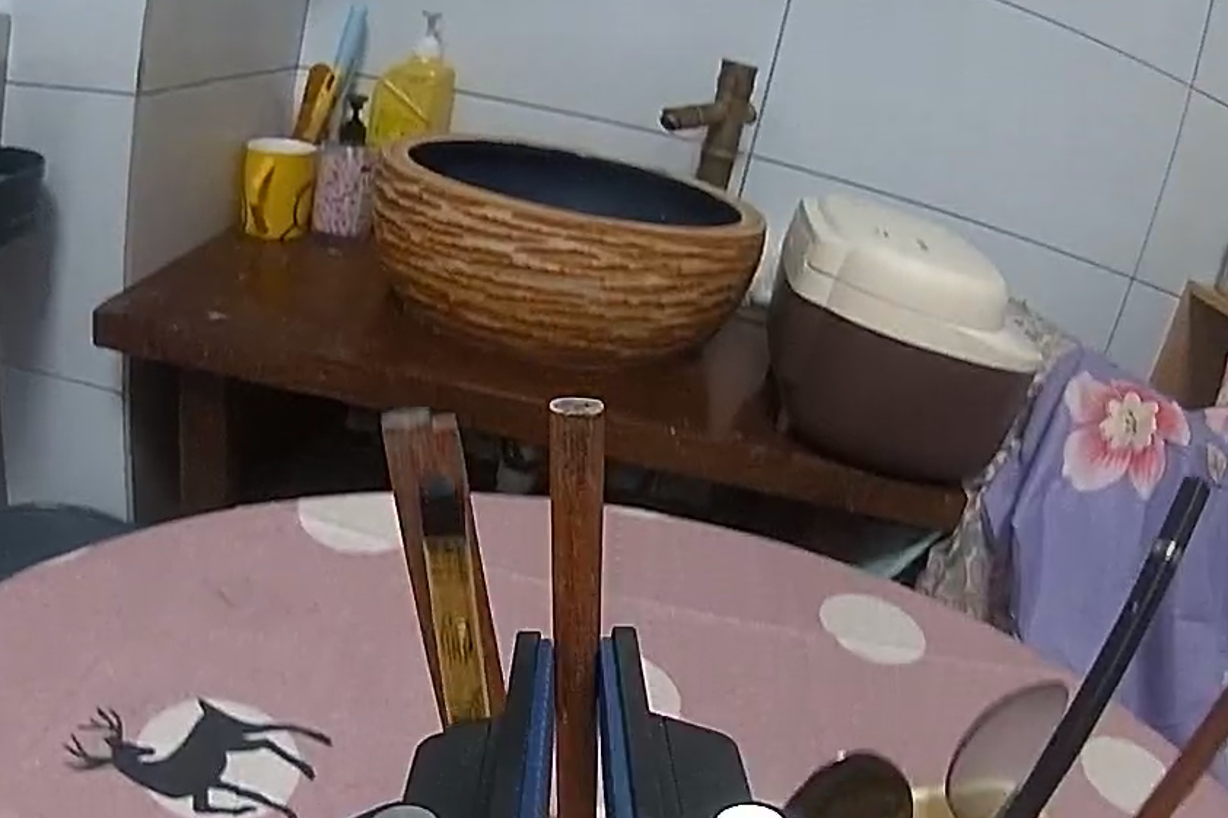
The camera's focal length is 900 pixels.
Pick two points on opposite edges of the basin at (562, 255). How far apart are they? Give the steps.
True span ≈ 34.0 cm
Opposite edges: (373, 218), (743, 292)
Span in the image = √((743 - 373)² + (292 - 218)²) = 377 px
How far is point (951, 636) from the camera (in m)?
0.52
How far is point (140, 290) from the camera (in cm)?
75.9
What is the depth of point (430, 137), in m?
0.90
